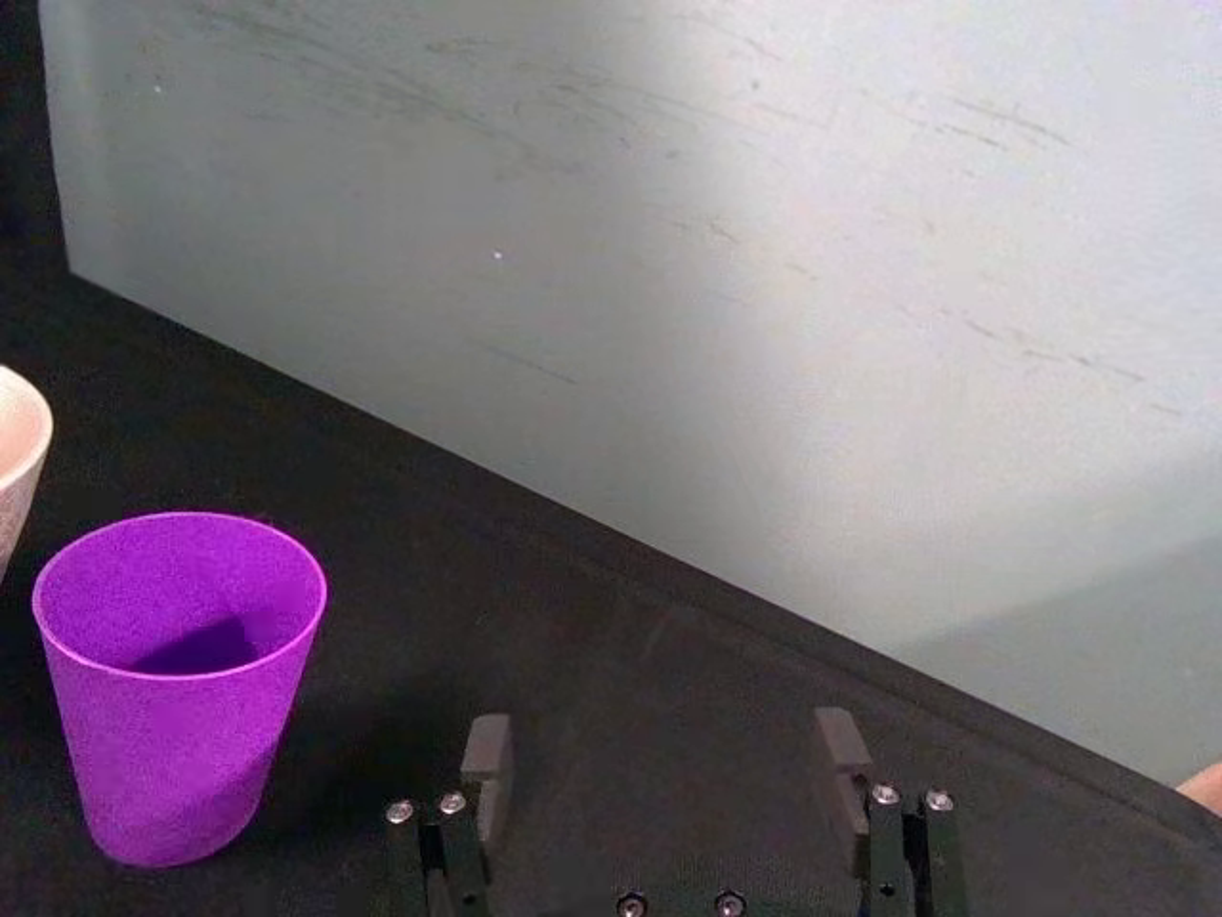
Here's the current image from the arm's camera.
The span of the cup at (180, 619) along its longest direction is 0.097 metres.
